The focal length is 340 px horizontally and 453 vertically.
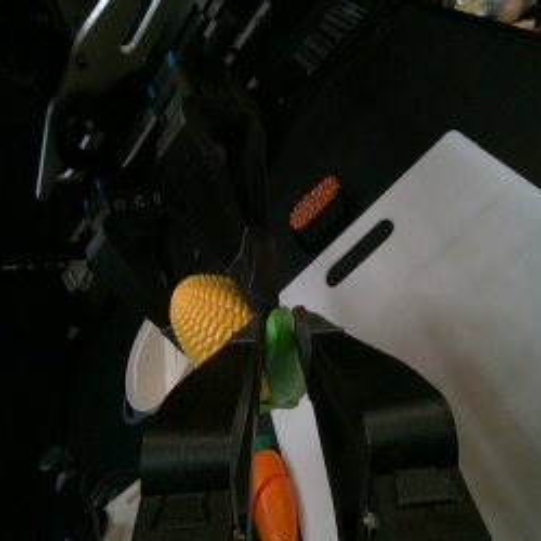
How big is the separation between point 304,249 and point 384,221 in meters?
0.094

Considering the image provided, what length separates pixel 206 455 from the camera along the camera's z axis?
0.228ft

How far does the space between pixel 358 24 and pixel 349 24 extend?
0.098 ft

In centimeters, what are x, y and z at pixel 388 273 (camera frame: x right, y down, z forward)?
(11.3, 0.2, 32.3)

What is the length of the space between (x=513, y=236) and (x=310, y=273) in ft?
0.618

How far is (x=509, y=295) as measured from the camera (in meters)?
0.255

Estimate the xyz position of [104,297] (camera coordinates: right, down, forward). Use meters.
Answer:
(-0.311, 0.038, 0.636)

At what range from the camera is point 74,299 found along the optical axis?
0.699m

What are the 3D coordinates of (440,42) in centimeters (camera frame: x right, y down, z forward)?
(21.6, -21.8, 42.7)

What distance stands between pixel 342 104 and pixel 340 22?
0.608 feet

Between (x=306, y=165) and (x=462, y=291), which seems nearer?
(x=462, y=291)

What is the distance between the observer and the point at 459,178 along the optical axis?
1.065 feet

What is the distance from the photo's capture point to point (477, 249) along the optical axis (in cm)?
28.4

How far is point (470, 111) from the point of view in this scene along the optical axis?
13.89 inches

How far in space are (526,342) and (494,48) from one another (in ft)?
0.886

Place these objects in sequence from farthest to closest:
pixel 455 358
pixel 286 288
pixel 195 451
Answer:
pixel 286 288 → pixel 455 358 → pixel 195 451

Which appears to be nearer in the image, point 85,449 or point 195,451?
point 195,451

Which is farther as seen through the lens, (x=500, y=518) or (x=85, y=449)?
(x=85, y=449)

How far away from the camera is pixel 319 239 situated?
381mm

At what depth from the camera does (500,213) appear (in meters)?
0.287

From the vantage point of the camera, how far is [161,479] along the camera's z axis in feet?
0.226

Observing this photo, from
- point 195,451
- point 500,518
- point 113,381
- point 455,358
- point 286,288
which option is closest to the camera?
point 195,451

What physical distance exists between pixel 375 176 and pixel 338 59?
228 millimetres
